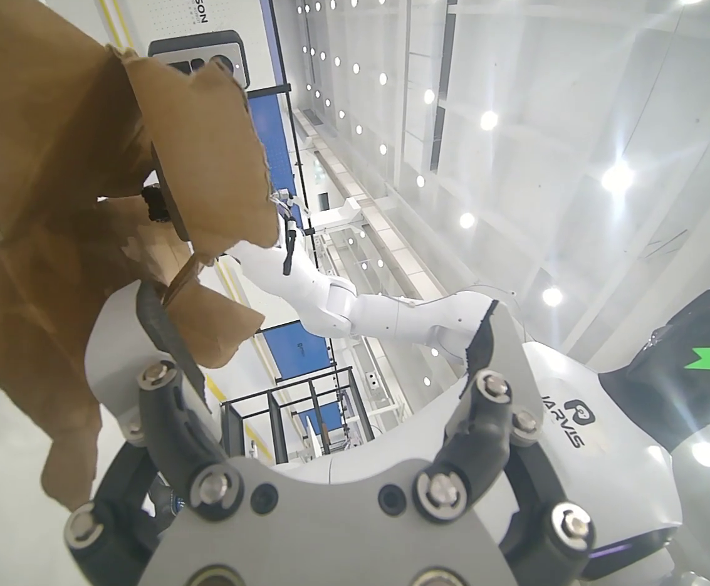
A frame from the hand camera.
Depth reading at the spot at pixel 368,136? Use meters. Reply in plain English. It's 6.74 m away.
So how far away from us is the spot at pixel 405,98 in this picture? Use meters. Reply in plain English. The depth is 5.45 m.
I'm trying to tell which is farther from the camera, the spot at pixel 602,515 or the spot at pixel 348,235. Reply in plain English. The spot at pixel 348,235 is the more distant one.
